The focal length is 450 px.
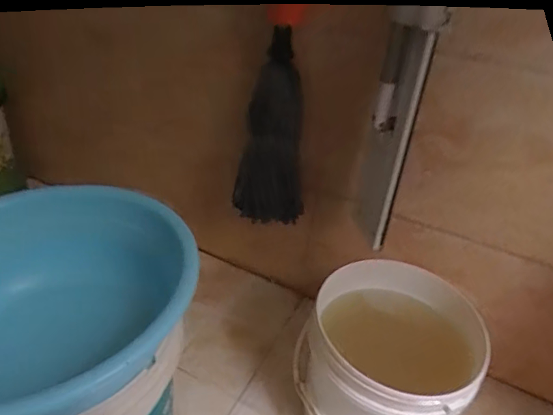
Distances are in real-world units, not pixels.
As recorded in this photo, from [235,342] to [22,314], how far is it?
0.442 m

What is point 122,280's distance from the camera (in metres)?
0.617

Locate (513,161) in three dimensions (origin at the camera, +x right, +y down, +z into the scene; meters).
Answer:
(0.384, -0.075, 0.729)

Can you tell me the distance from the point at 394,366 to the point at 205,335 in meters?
0.417

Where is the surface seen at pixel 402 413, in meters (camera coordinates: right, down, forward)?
(0.168, 0.275, 0.599)

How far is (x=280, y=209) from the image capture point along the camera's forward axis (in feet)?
2.976

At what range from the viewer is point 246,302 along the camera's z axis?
1030 millimetres

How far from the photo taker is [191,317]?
961mm

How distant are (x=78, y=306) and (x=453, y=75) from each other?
0.621 metres

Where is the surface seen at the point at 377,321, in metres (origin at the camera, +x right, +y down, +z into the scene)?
(0.160, 0.182, 0.717)

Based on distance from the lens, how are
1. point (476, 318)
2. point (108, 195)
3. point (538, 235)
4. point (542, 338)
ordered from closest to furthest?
1. point (108, 195)
2. point (476, 318)
3. point (538, 235)
4. point (542, 338)

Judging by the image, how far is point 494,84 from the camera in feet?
2.137

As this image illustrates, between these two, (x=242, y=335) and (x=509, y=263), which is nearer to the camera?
(x=509, y=263)

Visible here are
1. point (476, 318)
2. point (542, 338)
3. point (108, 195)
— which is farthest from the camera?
point (542, 338)

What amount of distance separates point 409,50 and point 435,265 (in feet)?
1.436

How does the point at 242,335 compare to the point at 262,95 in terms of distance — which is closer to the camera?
the point at 262,95

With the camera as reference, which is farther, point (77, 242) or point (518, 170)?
point (518, 170)

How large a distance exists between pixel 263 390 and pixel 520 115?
65.6cm

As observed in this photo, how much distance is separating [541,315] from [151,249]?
707 millimetres

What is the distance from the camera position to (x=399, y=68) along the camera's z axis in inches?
25.70

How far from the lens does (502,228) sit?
79.2 cm

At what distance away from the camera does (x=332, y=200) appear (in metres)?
1.028

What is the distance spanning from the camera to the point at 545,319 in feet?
2.710
